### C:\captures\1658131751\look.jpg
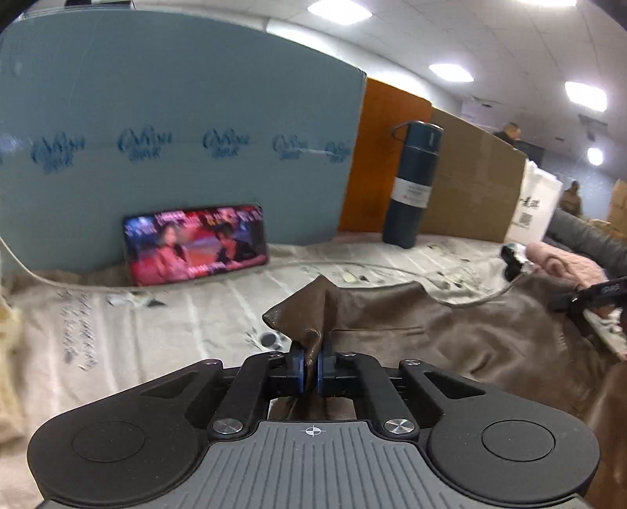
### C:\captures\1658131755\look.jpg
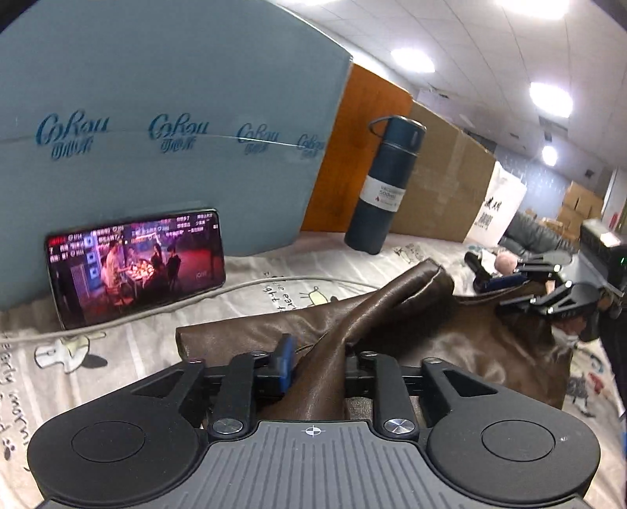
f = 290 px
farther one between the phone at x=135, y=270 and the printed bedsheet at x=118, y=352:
The phone.
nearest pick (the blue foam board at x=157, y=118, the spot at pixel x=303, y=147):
The blue foam board at x=157, y=118.
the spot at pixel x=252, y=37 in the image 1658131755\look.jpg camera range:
189 mm.
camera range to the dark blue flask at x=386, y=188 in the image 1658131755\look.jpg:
424 mm.
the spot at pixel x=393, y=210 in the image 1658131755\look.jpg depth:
446 mm.
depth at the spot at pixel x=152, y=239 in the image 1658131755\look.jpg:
207 mm.
